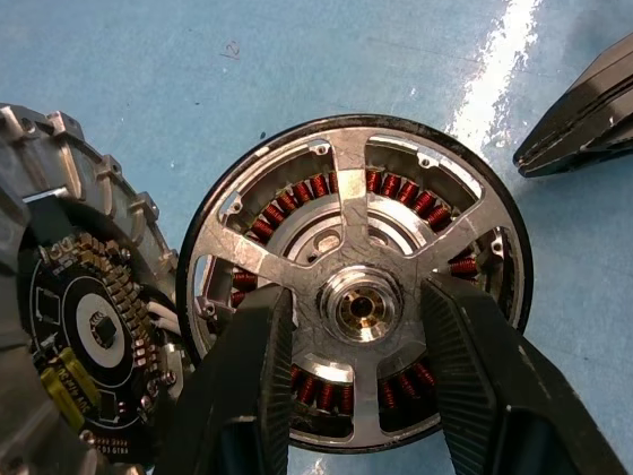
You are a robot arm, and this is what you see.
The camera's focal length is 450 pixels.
depth of the rotor at (356, 278)
Round it.

roughly 10 centimetres

What distance is the lid at (46, 318) from the camera at? Round it.

roughly 9 centimetres

How far is pixel (508, 296) from me, looking through this camera? Round it.

roughly 11 centimetres

Tell me the distance from the viewpoint to pixel (358, 119). Round it.

roughly 10 centimetres

Is pixel (334, 161) at a shallower depth than pixel (568, 98)?

yes

